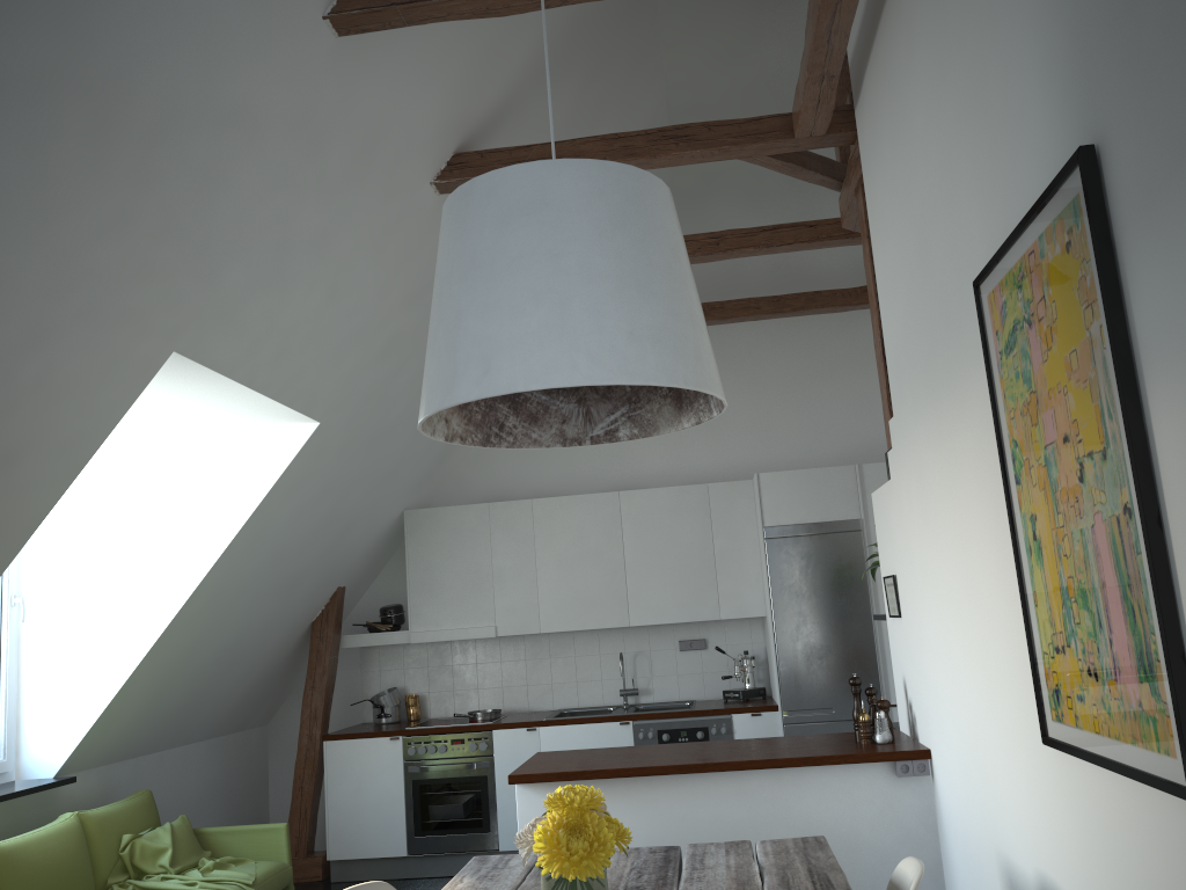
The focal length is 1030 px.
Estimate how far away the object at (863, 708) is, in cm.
441.6
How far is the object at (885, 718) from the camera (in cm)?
434.5
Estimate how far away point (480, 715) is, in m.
6.90
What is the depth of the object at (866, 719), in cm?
432.7
